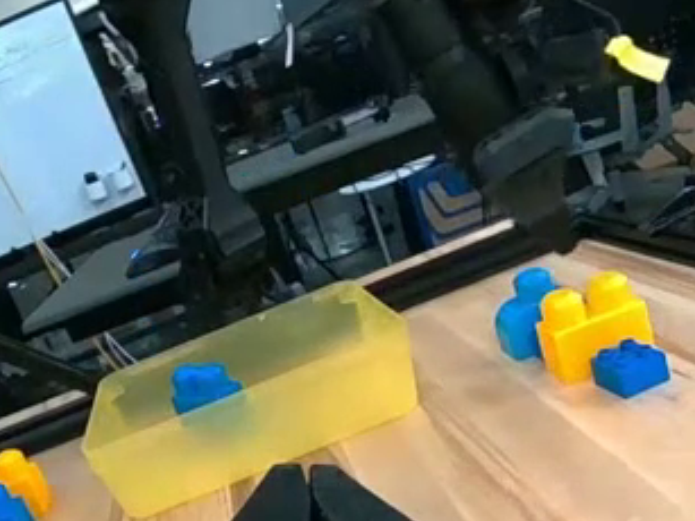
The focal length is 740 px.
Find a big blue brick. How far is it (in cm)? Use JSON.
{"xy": [517, 318], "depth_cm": 54.6}
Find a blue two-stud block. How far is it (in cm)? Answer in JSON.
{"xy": [191, 377], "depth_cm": 62.7}
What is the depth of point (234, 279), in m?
0.736
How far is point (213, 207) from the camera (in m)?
0.699
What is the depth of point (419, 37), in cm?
47.4
